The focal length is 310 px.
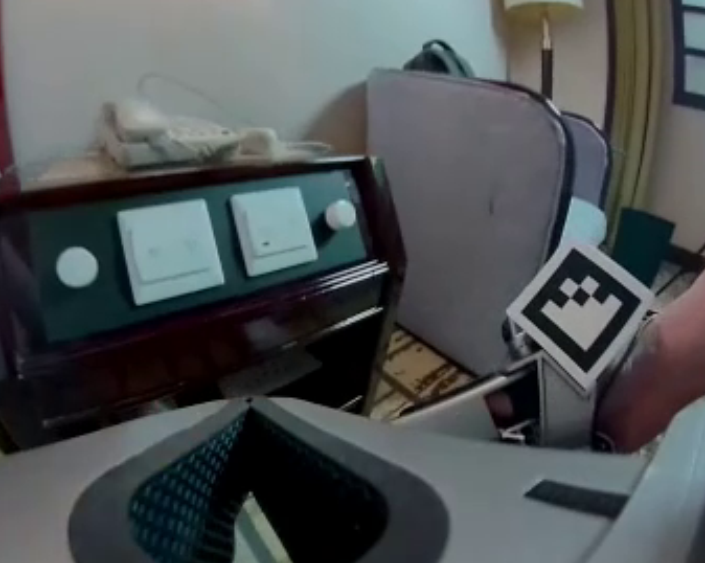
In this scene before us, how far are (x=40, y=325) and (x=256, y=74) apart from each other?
767 millimetres

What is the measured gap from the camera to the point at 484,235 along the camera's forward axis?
70.1 centimetres

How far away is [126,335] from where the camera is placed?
0.758 feet

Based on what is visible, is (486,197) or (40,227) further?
(486,197)

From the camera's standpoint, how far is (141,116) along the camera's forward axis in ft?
0.850

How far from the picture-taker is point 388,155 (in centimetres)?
83.8

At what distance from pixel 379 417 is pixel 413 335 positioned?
1.039ft

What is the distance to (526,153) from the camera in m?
0.582

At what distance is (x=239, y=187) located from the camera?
1.010ft

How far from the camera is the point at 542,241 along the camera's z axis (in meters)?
0.612

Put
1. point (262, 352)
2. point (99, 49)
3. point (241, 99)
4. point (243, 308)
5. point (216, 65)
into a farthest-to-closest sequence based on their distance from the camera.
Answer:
point (241, 99), point (216, 65), point (99, 49), point (262, 352), point (243, 308)

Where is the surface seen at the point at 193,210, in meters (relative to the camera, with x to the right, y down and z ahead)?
(-0.150, -0.067, 0.271)

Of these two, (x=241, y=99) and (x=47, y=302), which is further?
(x=241, y=99)

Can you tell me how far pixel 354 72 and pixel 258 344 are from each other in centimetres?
94.0

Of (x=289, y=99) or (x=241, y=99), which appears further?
(x=289, y=99)

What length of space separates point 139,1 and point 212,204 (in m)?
0.602

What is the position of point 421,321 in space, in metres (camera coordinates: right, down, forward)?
(0.189, 0.109, 0.904)

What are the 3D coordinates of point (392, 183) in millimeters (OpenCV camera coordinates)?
(115, -263, 859)

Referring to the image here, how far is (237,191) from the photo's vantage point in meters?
0.306

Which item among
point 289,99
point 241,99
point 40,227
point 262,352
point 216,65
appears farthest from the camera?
point 289,99

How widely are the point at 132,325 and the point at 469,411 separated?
0.879 feet

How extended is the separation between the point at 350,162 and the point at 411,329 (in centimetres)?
63.1

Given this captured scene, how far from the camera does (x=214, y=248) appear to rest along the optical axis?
0.930 feet
